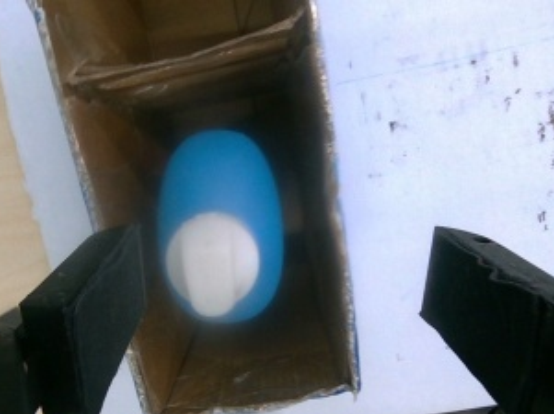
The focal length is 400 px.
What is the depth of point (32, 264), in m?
0.363
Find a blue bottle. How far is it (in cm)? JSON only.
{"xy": [219, 225], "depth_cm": 13.7}
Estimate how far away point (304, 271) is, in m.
0.322
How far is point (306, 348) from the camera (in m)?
0.221
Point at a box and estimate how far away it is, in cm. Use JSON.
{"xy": [168, 87], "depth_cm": 21.3}
